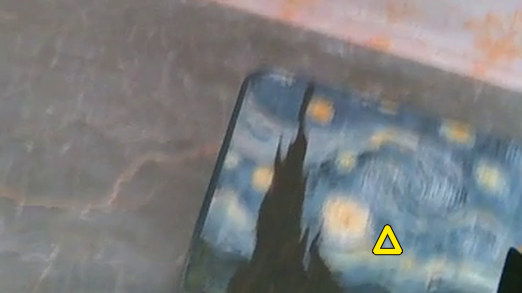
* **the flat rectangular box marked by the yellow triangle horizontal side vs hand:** right
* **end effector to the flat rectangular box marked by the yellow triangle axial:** 12.4cm
